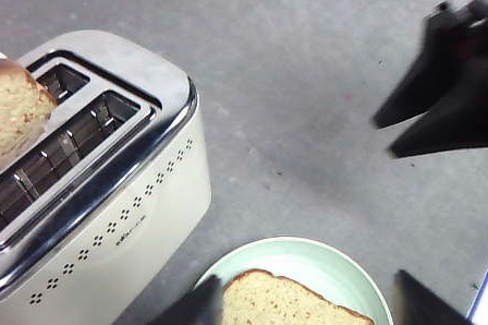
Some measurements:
side offset from the gripper to the toaster @ (62, 238)	left: 164 millimetres
axial distance tip to the plate @ (314, 264)	352 millimetres
the toaster @ (62, 238) ahead of fingertips along the gripper's pointing direction	187 millimetres
lateral correction for the plate @ (314, 264)	right: 5 millimetres
